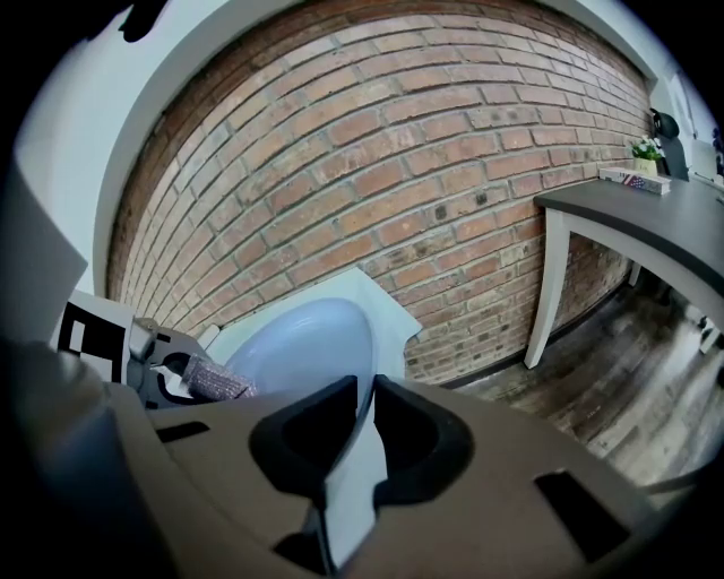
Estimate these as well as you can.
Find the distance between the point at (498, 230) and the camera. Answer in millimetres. 355 millimetres.
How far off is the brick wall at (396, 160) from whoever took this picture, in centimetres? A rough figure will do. 29 centimetres.
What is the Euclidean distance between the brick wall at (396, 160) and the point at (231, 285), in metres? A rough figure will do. 0.55 metres.
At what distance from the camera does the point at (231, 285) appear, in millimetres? 445 millimetres.
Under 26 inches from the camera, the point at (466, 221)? Yes.
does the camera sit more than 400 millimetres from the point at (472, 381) Yes.
